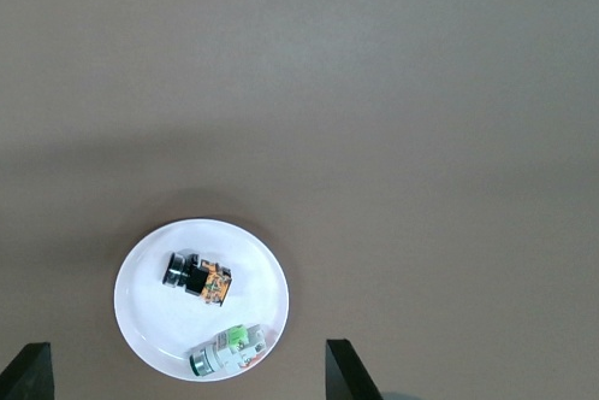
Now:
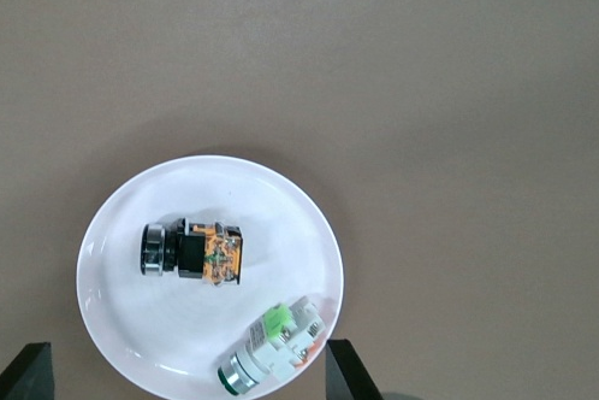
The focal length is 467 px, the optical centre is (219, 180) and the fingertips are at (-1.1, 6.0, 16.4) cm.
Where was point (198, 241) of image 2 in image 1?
[204, 274]
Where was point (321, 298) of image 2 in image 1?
[268, 328]
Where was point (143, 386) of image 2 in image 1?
[140, 355]
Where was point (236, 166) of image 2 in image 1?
[237, 231]
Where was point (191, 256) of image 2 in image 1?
[197, 281]
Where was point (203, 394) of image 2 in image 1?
[176, 370]
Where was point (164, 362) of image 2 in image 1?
[156, 343]
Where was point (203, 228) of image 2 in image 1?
[208, 264]
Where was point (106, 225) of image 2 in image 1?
[145, 247]
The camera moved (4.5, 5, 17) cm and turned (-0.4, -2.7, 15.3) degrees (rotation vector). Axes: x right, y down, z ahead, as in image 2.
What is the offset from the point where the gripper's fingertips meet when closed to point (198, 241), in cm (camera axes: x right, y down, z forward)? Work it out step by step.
In image 1: (204, 274)
Lens distortion: small
With the camera's turn undone = (204, 274) rotated by (0.4, 2.7, -15.3) degrees = (251, 268)
Shift in x = 251 - 198 = 53 px
Pixels from centre = 251 - 219 = 32 px
Depth = (focal length * move right - pixels from centre * move ahead) / shift = (467 * 4.5 - 32 * 17) / 53 = (2101.5 - 544) / 53 = 1557.5 / 53 = 29.4 cm
Right of the camera = (x - centre x) * depth / focal length = (198 - 219) * 29.4 / 467 = -1.3 cm
Down from the camera = (y - centre y) * depth / focal length = (241 - 180) * 29.4 / 467 = 3.8 cm
Offset = (right, down, depth) - fingertips = (-1.3, 3.8, 29.4) - (-1.1, 6.0, 16.4) = (-0.2, -2.2, 13.0) cm
Is that point where the fingertips would close? no
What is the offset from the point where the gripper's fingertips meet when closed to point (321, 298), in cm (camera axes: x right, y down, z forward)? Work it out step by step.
In image 1: (268, 328)
Lens distortion: small
With the camera's turn undone = (268, 328) rotated by (0.4, 2.7, -15.3) degrees = (327, 304)
Shift in x = 327 - 321 = 6 px, too small to triangulate
Depth ≈ 32.9 cm
Right of the camera = (x - centre x) * depth / focal length = (321 - 219) * 32.9 / 467 = 7.2 cm
Down from the camera = (y - centre y) * depth / focal length = (298 - 180) * 32.9 / 467 = 8.3 cm
Offset = (right, down, depth) - fingertips = (7.2, 8.3, 32.9) - (-1.1, 6.0, 16.4) = (8.3, 2.3, 16.5) cm
Is that point where the fingertips would close? no
